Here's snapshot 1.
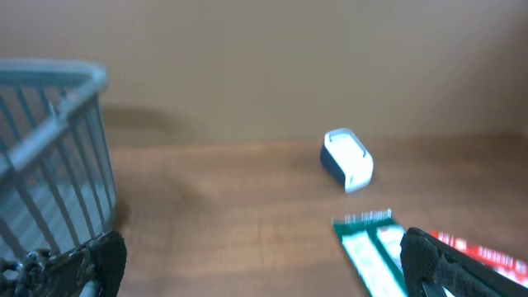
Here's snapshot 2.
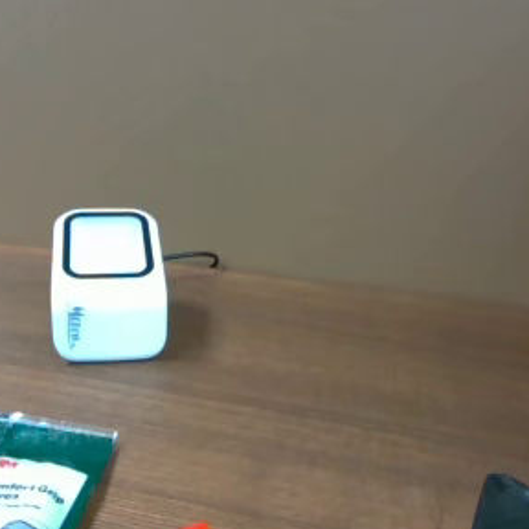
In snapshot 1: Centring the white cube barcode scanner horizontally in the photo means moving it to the left.
